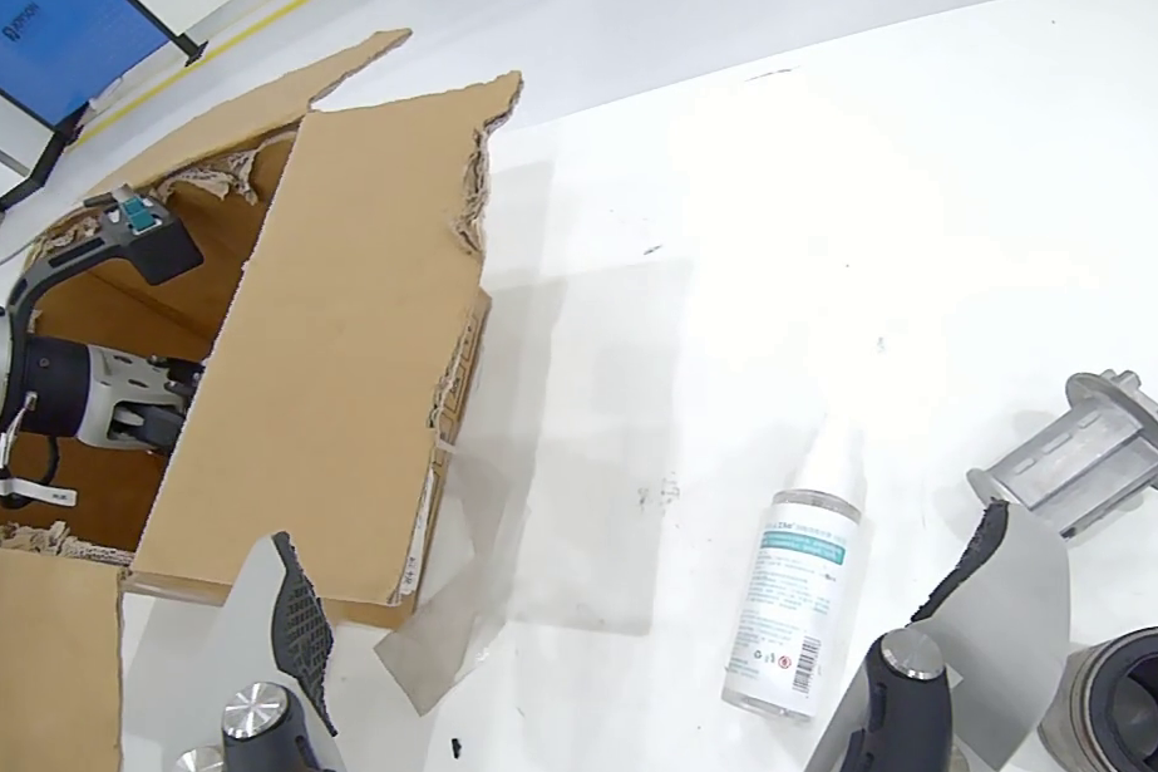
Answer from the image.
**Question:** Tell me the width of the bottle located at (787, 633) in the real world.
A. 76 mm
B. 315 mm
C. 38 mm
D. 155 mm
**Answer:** C

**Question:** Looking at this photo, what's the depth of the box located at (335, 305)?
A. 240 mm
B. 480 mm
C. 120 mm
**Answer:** A

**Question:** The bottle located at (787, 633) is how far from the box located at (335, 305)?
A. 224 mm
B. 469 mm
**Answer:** A

